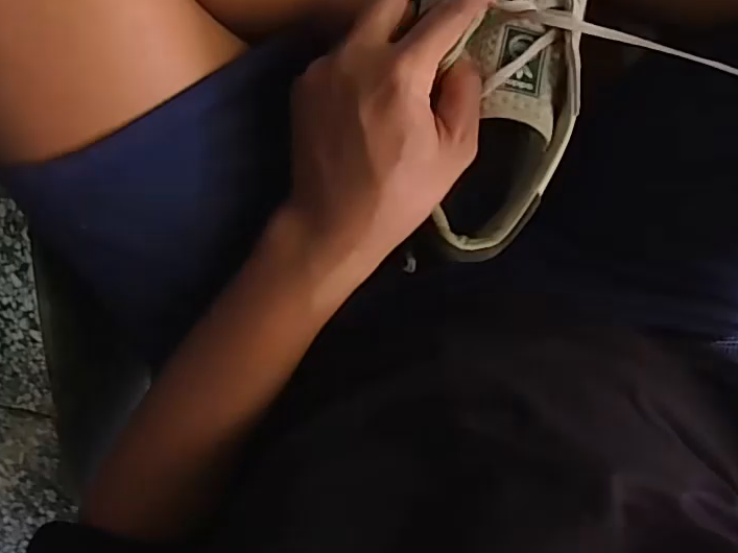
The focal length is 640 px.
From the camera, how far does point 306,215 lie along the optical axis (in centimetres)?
31.1

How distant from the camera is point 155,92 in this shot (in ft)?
0.984

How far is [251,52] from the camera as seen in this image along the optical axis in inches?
12.50

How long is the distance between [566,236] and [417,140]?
153 mm

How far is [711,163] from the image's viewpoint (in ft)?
1.296

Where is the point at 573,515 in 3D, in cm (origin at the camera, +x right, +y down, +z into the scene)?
(7.9, 9.7, 23.5)

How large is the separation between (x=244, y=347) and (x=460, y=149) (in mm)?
148

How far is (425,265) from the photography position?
0.391 m

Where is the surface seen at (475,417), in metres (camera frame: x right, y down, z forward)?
(0.046, 0.062, 0.274)

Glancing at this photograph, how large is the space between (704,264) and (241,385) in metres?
0.303

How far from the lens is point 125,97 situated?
0.293 m

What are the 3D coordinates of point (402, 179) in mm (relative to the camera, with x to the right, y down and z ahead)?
(15, -45, 298)

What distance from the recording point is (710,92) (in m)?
0.401

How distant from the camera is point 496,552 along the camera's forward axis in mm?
224

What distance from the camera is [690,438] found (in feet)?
0.967
